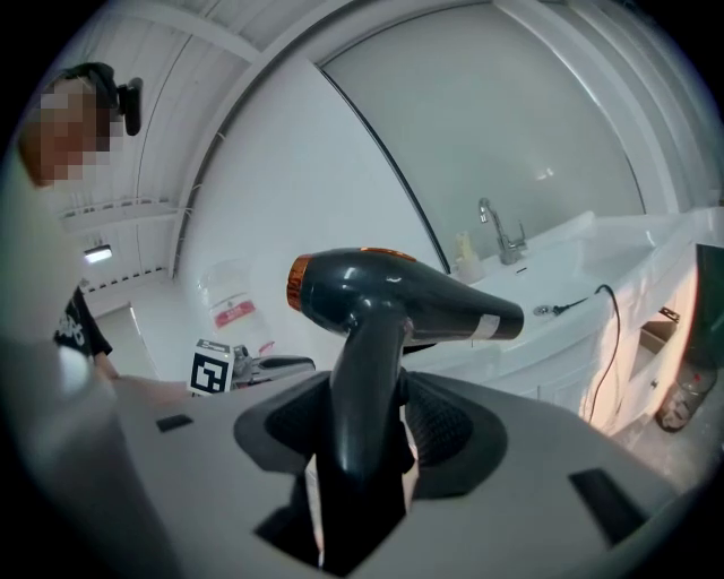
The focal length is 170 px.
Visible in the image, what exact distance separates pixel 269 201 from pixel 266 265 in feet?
1.366

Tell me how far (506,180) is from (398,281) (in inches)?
35.51

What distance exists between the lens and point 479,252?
0.686 meters

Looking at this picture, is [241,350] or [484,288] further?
[484,288]

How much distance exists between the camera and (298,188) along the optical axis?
32.62 inches

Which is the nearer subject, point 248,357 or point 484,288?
point 248,357

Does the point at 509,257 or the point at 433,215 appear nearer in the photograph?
the point at 509,257

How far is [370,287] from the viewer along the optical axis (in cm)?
11.3

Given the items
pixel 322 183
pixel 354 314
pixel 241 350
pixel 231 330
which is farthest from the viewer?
pixel 322 183

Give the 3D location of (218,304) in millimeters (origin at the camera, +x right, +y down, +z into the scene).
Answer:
(-637, 77, 616)

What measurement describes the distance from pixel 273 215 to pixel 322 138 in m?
0.531

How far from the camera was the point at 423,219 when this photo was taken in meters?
0.682

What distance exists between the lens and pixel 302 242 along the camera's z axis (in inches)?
35.43

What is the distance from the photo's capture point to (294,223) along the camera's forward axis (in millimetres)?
890

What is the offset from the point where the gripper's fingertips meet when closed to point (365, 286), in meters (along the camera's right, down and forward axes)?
(0.008, -0.053, 0.006)

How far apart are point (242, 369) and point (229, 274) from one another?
2.206 ft

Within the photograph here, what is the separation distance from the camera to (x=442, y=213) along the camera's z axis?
2.318ft

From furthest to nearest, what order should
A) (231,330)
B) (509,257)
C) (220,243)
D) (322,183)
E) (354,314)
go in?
1. (220,243)
2. (322,183)
3. (231,330)
4. (509,257)
5. (354,314)

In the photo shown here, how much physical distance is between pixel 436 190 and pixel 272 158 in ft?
3.255

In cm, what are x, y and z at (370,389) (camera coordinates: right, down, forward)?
(0.3, 5.4, 8.2)

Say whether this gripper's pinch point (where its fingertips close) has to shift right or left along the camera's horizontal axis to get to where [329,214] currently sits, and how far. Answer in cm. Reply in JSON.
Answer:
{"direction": "left", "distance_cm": 16.2}

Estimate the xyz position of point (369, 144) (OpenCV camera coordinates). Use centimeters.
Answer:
(2.4, -64.7, 64.0)

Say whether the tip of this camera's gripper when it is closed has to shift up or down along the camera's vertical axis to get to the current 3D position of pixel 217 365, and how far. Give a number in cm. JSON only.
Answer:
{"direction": "down", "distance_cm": 4.9}

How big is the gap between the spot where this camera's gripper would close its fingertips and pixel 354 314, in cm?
3.5

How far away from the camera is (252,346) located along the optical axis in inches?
26.56

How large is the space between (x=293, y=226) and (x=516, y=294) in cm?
108.0

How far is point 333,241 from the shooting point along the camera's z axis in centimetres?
82.7
